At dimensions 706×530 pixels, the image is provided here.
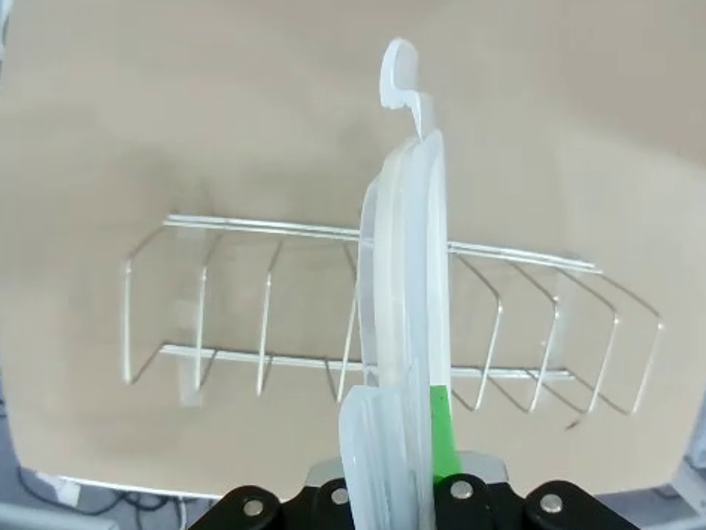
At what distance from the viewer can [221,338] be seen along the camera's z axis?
36.0 centimetres

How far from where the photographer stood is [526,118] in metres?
0.35

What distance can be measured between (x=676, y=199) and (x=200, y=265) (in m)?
0.36

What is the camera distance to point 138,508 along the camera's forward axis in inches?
52.84

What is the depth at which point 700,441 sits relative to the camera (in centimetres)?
146.6

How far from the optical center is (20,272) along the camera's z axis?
1.101ft

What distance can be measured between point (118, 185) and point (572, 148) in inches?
12.16

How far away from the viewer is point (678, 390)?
0.41 metres

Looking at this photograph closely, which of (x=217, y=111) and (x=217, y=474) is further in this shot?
(x=217, y=474)

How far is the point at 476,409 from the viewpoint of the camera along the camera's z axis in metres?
0.39

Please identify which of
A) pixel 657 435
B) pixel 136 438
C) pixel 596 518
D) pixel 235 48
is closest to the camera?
pixel 596 518

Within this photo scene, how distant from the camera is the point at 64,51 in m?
0.31

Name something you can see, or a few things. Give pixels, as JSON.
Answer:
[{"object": "lid", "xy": [399, 379]}, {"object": "rack", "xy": [350, 323]}]

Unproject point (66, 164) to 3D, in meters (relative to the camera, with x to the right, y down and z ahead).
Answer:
(-0.191, -0.068, 0.324)

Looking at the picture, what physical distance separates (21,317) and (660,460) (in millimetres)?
558

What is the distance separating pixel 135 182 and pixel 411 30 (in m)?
0.20

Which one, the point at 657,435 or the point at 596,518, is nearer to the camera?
the point at 596,518

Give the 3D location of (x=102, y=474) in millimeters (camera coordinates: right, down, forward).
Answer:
(-201, 159, 375)
